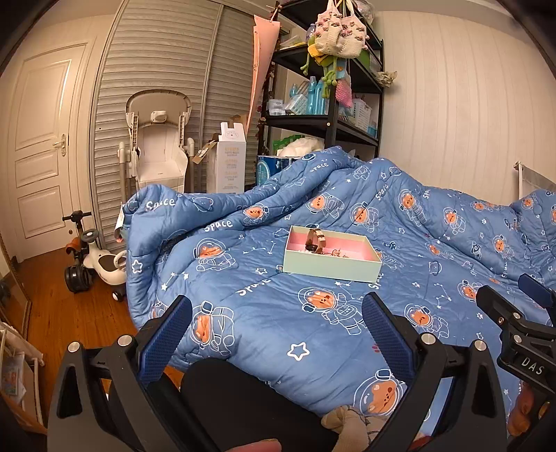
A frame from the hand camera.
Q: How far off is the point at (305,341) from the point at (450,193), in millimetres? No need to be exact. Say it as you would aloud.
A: Eight hundred twenty-two millimetres.
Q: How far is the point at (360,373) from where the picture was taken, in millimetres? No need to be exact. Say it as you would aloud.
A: Two hundred two millimetres.
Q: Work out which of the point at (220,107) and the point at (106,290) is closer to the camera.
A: The point at (106,290).
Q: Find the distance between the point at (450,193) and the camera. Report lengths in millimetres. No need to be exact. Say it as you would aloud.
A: Six hundred thirty-eight millimetres.
